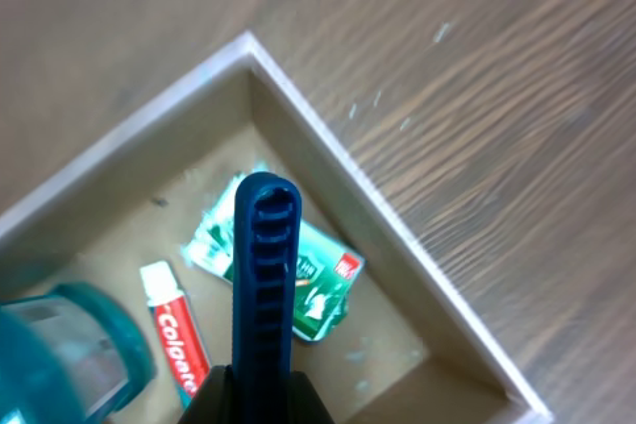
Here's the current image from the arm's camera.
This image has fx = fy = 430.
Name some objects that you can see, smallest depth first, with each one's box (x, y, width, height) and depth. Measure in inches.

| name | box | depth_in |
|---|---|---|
| green soap packet | [183, 174, 182, 168] | 9.2 |
| red toothpaste tube | [140, 261, 69, 147] | 9.6 |

